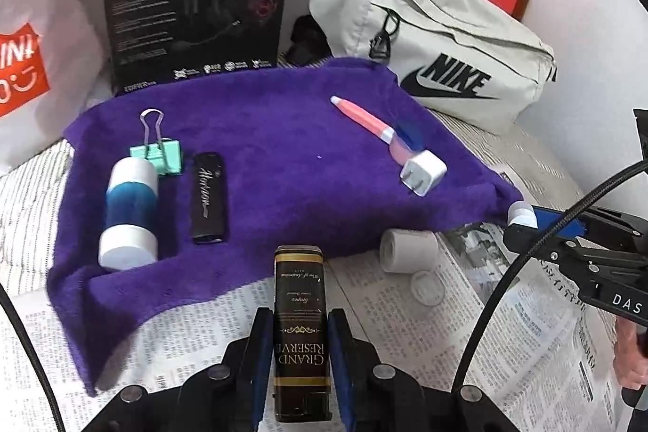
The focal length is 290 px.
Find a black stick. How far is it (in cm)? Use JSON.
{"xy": [209, 199], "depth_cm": 18.6}
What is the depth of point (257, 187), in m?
0.210
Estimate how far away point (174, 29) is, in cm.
23.6
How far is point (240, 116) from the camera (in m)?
0.262
